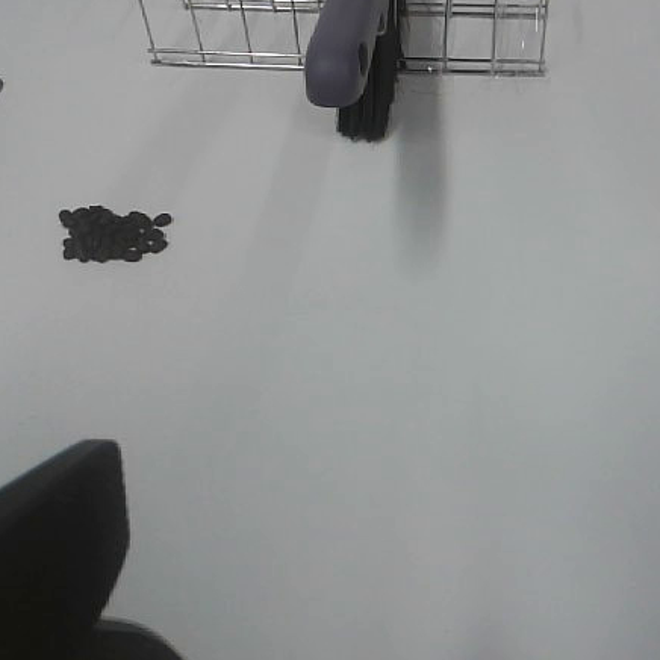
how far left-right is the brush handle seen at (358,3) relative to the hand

left 30 mm

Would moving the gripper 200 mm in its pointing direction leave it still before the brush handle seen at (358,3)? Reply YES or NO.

YES

